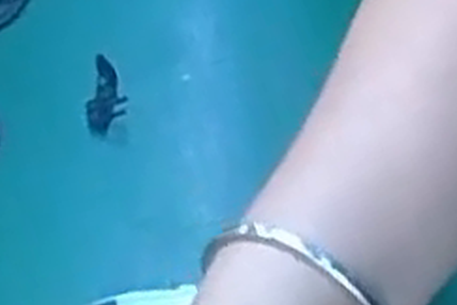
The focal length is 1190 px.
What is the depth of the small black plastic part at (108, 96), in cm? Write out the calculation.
Edge pixels: (110, 60), (94, 136)
Actual size: about 4.4 cm
Size in the image = sqrt((110 - 94)^2 + (136 - 60)^2) = 78 px
Distance from the camera = focal length * actual size / size in the image = 1190 * 4.4 / 78 = 67.1 cm
